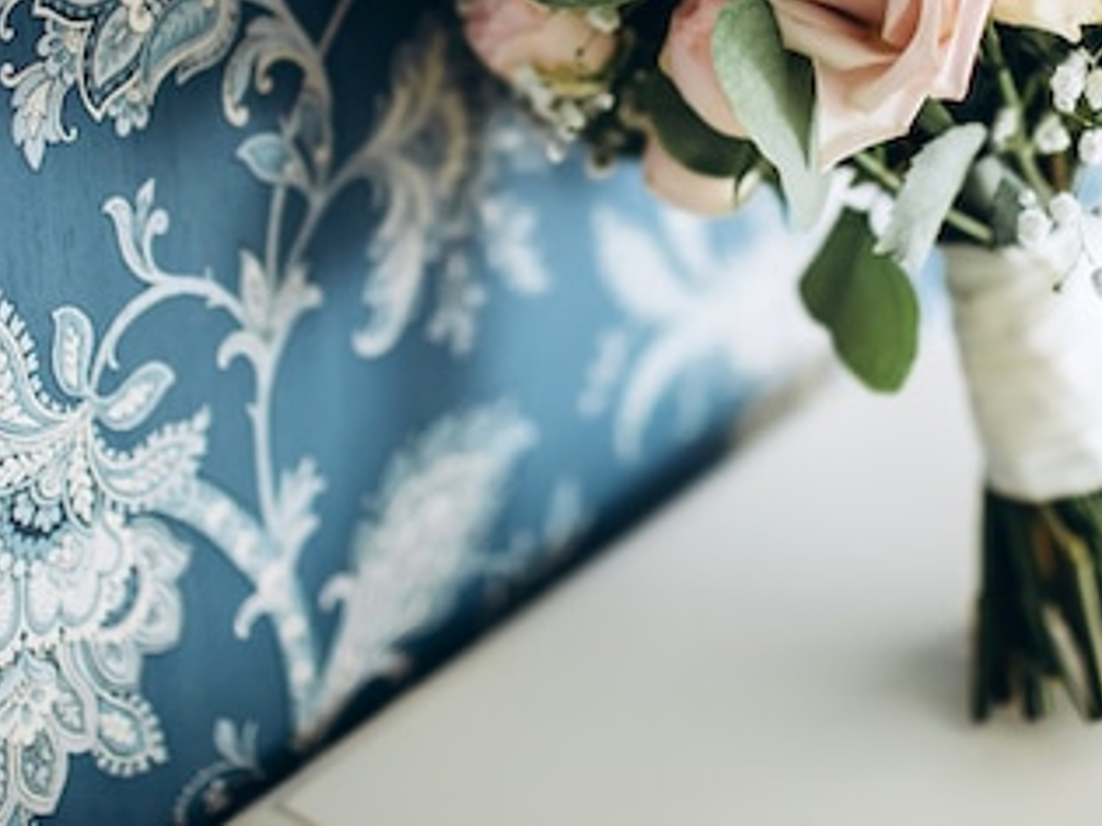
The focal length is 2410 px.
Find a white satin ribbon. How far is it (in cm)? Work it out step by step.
Position in the image: (1040, 376)
Edges: (984, 250), (1089, 491)
Apparent size = √((1089 - 984)² + (491 - 250)²) = 263 px
True size ≈ 7.5 cm
Distance = focal length · true size / apparent size = 2410 · 7.5 / 263 = 68.7 cm
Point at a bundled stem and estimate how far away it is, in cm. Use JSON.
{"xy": [1079, 600], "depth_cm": 69.5}
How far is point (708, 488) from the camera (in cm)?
81.7
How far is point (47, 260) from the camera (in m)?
0.582
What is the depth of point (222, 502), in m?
0.643
